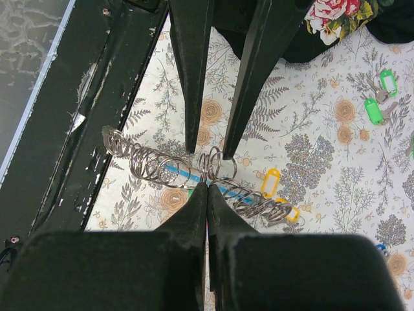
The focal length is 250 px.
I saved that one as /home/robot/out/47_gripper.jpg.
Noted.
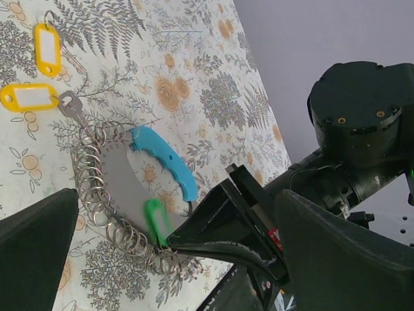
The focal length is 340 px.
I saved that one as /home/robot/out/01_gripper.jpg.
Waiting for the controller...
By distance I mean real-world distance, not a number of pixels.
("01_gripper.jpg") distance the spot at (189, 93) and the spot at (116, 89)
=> About 5.6 inches.
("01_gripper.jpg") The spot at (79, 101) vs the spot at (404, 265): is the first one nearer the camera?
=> No.
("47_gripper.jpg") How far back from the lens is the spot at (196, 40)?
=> About 4.0 inches.
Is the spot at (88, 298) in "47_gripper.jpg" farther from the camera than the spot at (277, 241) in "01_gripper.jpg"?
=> No.
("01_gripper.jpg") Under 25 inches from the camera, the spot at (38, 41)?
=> Yes.
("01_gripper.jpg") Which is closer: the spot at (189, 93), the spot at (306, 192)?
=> The spot at (306, 192).
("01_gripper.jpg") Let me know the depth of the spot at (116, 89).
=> About 13.6 inches.
